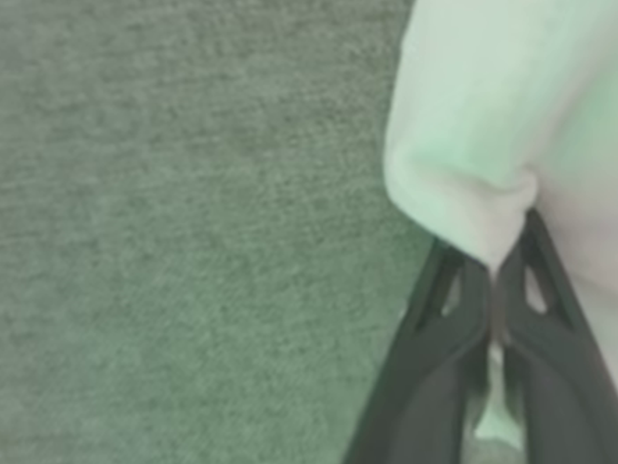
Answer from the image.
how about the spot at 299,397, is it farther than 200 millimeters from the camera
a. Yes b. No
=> b
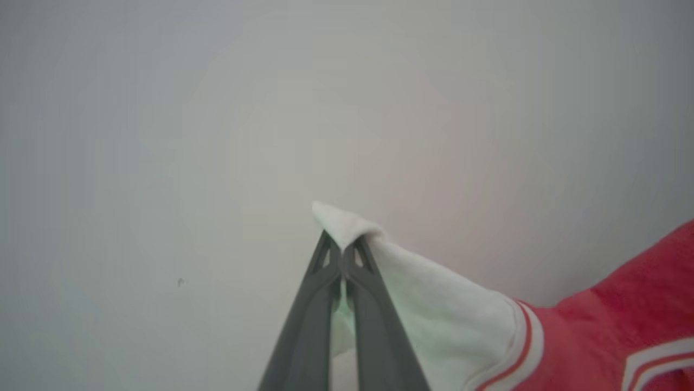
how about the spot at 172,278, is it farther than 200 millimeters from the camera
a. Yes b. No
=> a
